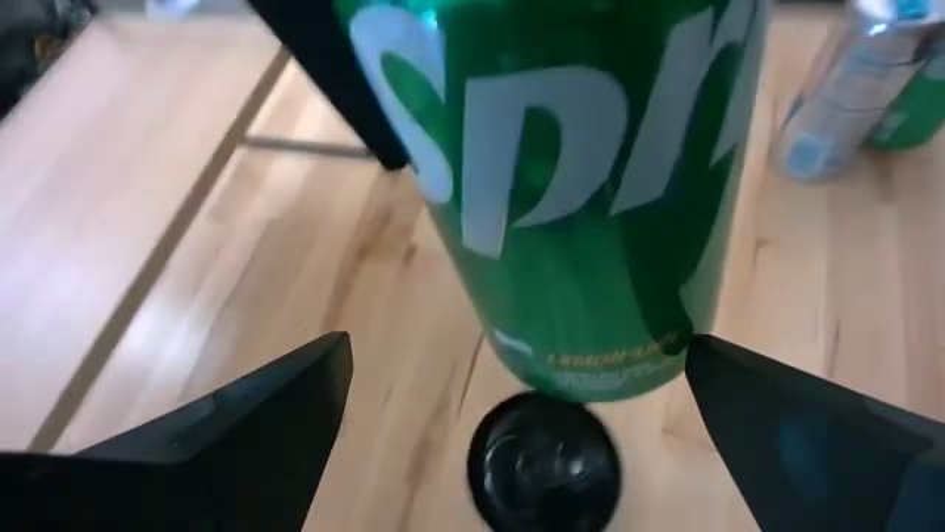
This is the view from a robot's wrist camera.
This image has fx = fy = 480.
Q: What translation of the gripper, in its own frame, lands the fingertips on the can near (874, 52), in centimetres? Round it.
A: 21 centimetres right; 8 centimetres up; 19 centimetres forward
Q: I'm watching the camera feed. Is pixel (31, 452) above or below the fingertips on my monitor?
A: below
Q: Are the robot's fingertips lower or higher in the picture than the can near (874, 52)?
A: lower
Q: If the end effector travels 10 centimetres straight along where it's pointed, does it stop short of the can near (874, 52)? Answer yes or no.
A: yes
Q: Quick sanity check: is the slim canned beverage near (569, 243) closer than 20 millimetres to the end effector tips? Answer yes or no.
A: no
